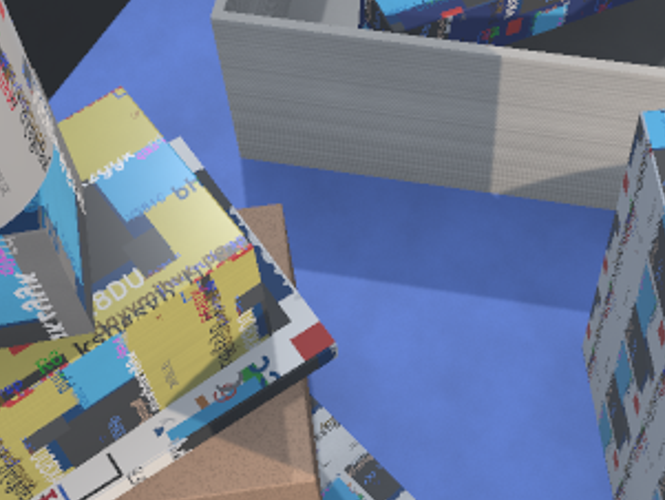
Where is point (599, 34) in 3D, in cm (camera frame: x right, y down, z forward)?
(15.3, -12.4, 75.8)

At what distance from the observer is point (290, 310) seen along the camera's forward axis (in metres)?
0.565

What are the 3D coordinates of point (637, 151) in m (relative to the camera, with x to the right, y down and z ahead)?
(0.116, -0.037, 0.503)

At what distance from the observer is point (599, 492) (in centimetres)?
63.3

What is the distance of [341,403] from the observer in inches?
26.13

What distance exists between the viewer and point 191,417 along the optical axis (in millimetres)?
544

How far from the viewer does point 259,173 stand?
0.734 meters

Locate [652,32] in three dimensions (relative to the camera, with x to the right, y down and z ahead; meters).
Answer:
(0.182, -0.124, 0.752)

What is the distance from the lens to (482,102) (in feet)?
2.130

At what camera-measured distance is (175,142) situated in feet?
2.003

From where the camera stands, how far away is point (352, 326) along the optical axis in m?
0.684

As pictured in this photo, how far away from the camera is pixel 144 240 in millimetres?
495
